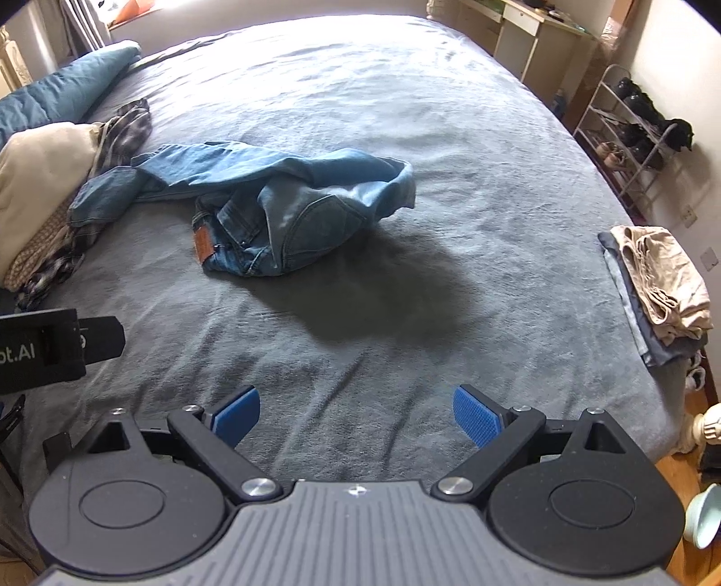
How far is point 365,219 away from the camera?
45.6cm

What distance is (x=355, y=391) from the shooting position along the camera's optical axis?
437 millimetres

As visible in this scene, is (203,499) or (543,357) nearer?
(203,499)

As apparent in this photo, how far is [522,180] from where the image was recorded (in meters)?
0.609

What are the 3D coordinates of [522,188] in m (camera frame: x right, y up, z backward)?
(0.331, 0.254, -0.598)

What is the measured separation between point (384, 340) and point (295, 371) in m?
0.130

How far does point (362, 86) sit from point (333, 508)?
904 millimetres

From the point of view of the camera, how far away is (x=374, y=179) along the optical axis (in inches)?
19.04

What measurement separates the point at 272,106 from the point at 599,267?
2.627ft

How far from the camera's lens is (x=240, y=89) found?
2.343 feet

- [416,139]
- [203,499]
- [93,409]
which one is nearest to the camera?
[203,499]

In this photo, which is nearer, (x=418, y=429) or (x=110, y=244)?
(x=418, y=429)

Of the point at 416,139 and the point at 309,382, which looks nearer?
the point at 309,382

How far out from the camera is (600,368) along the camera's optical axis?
1.478 ft

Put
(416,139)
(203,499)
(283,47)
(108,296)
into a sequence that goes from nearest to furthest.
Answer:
(203,499) → (108,296) → (416,139) → (283,47)

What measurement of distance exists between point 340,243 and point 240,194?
18.0cm

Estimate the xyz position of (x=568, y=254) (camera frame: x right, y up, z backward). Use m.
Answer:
(0.392, 0.111, -0.541)

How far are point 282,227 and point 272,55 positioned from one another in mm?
806

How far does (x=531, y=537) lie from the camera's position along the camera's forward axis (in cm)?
4.0

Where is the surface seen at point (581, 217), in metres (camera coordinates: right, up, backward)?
(0.472, 0.202, -0.583)

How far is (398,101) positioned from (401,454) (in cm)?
75.0

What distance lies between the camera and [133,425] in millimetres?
71

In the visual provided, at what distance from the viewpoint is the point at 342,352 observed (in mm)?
457
